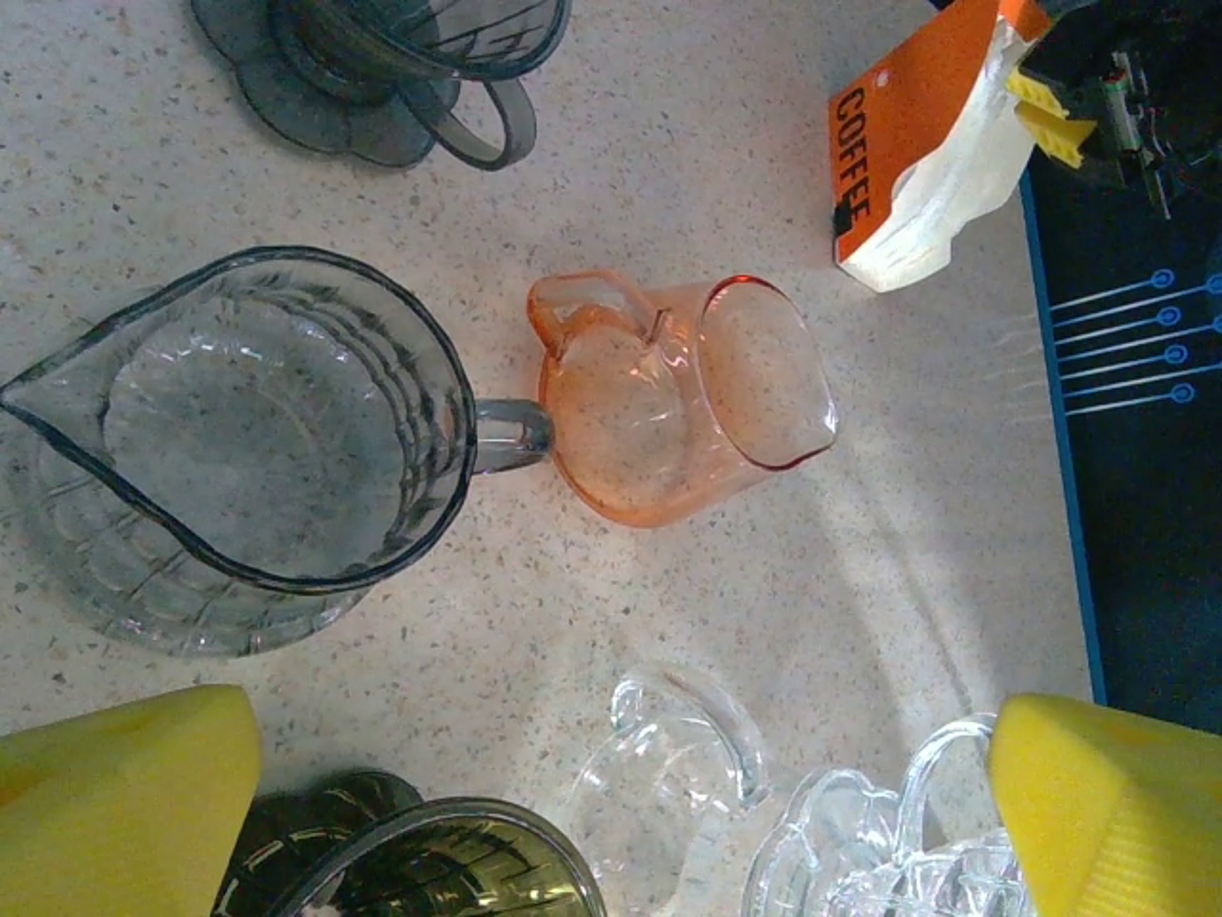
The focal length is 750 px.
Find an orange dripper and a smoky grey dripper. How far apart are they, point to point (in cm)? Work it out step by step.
Orange dripper: at (669, 402), depth ≈ 26.7 cm
Smoky grey dripper: at (344, 111), depth ≈ 27.1 cm
Gap in the image plane ≈ 16.0 cm
Depth gap = 27.1 - 26.7 = 0.4 cm
Straight-line distance = √(gap in the image plane² + depth gap²) = √(16.0² + 0.4²) = 16.0 cm
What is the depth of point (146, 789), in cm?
7.3
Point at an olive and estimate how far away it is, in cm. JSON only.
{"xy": [421, 870], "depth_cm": 21.0}
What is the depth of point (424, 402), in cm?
20.2
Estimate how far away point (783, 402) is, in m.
0.289
